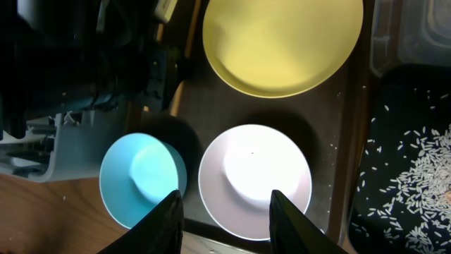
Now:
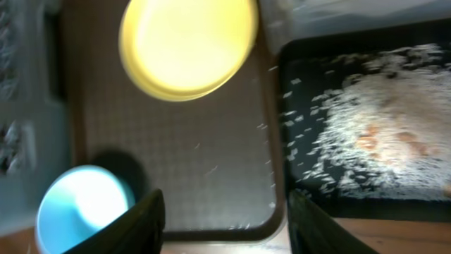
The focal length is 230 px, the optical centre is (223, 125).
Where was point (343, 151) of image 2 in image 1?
[422, 199]
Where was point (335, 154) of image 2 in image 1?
[410, 200]
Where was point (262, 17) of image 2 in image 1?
[371, 28]
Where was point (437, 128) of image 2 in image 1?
out of view
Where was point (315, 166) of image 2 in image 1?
[385, 206]
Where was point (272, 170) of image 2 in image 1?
[331, 195]
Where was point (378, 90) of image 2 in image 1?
out of view
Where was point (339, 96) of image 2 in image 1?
[435, 137]
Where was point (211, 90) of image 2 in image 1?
[290, 94]
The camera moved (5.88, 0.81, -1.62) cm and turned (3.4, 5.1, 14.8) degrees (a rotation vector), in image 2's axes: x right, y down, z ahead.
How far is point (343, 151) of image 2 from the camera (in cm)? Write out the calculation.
Same point in image 1: (422, 199)
Lens distortion: small
Without the rotation = (422, 199) rotated by (-3.4, -5.1, -14.8) degrees = (404, 160)
Parallax in x = 404 − 343 = 61 px
Pixels from centre = 404 − 223 = 181 px
Depth = (focal length × move right − pixels from centre × move ahead) / parallax = (230 × 5.88 − 181 × (-1.62)) / 61 = (1352.4 − (-293.22)) / 61 = 1645.62 / 61 = 27.0 cm
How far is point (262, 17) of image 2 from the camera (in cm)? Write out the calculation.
Same point in image 1: (371, 28)
Lens distortion: small
Without the rotation = (371, 28) rotated by (-3.4, -5.1, -14.8) degrees = (315, 18)
Parallax in x = 315 − 262 = 53 px
Pixels from centre = 315 − 223 = 92 px
Depth = (focal length × move right − pixels from centre × move ahead) / parallax = (230 × 5.88 − 92 × (-1.62)) / 53 = (1352.4 − (-149.04)) / 53 = 1501.44 / 53 = 28.3 cm
